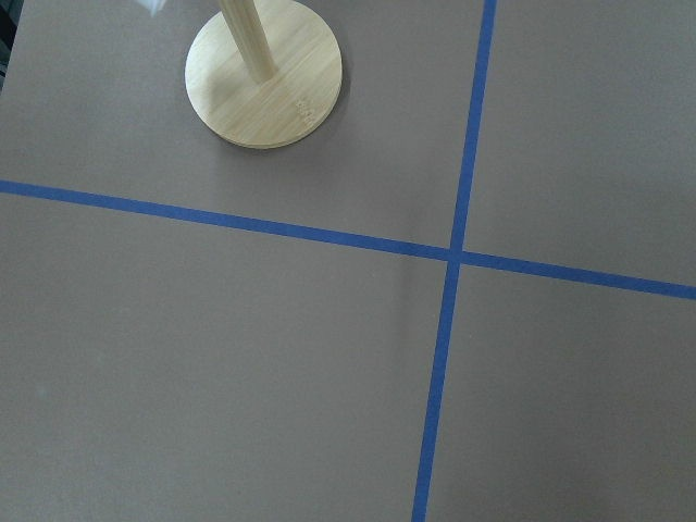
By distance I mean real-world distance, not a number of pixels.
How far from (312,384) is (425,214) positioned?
0.519 ft

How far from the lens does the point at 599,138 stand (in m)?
0.40

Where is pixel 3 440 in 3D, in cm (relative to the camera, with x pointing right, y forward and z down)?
(-26.6, 38.8, 13.7)

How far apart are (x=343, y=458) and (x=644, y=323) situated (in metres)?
0.25

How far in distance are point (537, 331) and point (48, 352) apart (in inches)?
14.93

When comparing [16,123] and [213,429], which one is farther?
[16,123]

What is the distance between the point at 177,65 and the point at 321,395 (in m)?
0.29

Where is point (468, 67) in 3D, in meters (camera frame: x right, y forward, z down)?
(0.098, 0.413, -0.160)

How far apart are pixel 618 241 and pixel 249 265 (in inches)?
11.31

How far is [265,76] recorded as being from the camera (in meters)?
0.40

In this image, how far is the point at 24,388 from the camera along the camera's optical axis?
39.2cm

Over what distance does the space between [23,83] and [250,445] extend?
13.97 inches

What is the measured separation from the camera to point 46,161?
41.5 centimetres

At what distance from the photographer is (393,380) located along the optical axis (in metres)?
0.38

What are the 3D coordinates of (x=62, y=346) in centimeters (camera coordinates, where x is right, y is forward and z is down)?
(-22.4, 39.5, 6.4)

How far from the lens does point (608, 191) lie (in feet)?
1.30

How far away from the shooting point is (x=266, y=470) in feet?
1.24

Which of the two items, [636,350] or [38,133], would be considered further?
[38,133]

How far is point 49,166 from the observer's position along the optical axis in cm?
41.4

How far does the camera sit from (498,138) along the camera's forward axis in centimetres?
40.4
